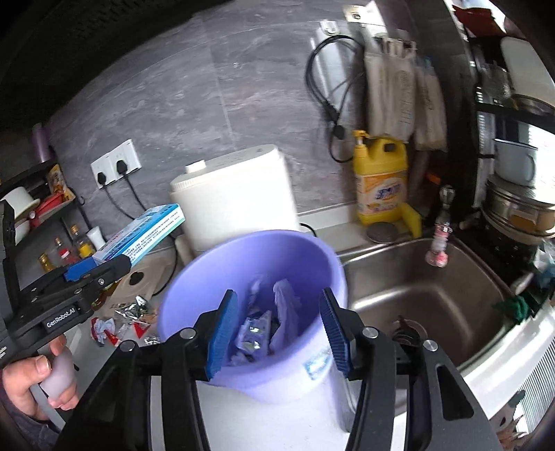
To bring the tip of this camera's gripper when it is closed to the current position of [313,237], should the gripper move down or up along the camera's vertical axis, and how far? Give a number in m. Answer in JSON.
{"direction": "up", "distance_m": 0.037}

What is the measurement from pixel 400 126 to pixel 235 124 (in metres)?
0.385

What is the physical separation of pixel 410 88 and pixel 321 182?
34.4 centimetres

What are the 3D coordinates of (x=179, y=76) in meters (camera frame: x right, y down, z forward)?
(-0.235, -0.386, 0.359)

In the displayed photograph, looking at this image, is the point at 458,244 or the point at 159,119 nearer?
the point at 458,244

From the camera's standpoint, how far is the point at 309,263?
0.251 meters

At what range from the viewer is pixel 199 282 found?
0.262 meters

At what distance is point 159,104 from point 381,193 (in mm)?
589

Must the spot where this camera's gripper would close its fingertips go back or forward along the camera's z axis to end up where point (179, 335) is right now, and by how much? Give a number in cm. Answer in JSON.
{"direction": "back", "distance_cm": 5.6}

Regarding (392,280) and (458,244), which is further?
(392,280)

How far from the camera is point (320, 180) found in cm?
52.6

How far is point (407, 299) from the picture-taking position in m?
0.471

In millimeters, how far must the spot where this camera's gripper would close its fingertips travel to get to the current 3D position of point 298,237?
127

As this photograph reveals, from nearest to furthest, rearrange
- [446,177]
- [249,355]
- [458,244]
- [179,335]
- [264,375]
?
[179,335], [264,375], [249,355], [458,244], [446,177]

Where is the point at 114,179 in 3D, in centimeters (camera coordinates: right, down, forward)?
(-46.0, -16.6, 45.3)

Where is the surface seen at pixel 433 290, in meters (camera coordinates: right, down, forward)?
(0.414, 0.140, 0.443)

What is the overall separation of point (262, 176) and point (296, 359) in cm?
23.8

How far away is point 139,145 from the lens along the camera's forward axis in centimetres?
43.1

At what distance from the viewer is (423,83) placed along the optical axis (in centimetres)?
31.4

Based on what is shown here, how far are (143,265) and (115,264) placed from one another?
1.726ft

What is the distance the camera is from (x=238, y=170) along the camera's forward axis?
0.916 ft

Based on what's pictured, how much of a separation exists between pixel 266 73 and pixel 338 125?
0.208 metres

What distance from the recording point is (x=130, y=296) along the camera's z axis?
1.490 feet

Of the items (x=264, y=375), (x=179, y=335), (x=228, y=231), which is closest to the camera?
(x=179, y=335)

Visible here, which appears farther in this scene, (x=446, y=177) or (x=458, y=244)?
(x=446, y=177)

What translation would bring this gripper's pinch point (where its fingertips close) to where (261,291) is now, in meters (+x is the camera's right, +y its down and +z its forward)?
(-0.025, 0.044, 0.183)

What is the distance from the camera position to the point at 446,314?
380mm
